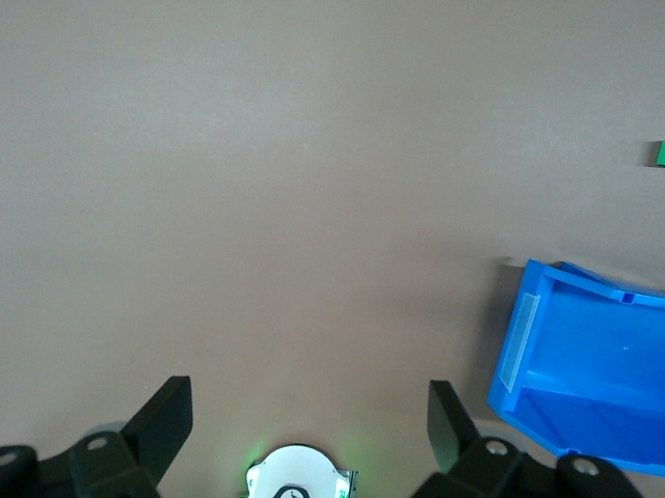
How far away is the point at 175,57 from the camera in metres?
0.595

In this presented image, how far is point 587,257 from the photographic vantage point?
61.3cm

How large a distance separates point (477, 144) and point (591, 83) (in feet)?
0.574

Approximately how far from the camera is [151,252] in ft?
2.168

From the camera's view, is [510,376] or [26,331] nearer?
[510,376]

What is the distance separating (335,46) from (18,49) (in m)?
0.482

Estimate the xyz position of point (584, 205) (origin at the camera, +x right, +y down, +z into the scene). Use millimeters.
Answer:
(373, -71, 598)

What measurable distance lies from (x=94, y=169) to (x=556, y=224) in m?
0.727

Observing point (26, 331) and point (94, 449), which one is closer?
point (94, 449)

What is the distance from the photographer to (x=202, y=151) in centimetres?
62.1

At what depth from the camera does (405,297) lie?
0.647 m

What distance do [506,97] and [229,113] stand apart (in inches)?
16.06

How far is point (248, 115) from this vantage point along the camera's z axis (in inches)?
23.81

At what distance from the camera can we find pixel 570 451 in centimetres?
52.4

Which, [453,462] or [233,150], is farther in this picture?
[233,150]

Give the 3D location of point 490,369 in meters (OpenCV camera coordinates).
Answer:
(0.256, 0.193, 0.662)

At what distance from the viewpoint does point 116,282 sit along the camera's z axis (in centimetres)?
67.6
